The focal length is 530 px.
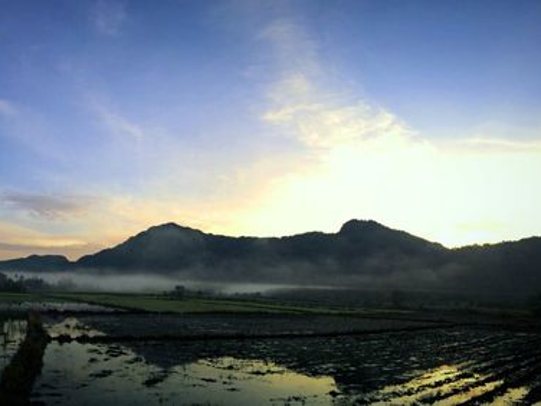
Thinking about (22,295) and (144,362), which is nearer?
(144,362)

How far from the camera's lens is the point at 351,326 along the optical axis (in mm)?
45724

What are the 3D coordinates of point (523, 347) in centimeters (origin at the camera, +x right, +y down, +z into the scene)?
(1572, 903, 3377)

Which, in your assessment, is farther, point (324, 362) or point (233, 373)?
point (324, 362)

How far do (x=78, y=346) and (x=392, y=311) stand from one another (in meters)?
51.6

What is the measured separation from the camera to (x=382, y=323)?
167 ft

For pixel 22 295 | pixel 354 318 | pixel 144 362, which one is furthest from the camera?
pixel 22 295

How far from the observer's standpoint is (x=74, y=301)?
2544 inches

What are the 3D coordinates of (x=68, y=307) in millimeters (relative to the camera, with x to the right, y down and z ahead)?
(-20894, 10796, 54517)

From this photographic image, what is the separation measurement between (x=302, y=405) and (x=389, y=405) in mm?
2564

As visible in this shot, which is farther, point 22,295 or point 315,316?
point 22,295

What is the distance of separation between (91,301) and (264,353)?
139 ft

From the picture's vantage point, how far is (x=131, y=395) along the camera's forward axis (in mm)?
16035

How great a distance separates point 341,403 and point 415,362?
10943 mm

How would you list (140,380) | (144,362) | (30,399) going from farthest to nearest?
1. (144,362)
2. (140,380)
3. (30,399)

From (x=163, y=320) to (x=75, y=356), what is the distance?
20.4 m

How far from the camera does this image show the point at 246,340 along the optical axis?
32.5 m

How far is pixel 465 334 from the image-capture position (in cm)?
4292

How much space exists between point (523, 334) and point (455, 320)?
14608 millimetres

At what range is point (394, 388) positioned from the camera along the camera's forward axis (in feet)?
61.9

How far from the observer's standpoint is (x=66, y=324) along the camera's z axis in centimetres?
3708

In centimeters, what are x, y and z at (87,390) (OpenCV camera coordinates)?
(-568, 581, 1633)

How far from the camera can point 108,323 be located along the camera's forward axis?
39246 millimetres
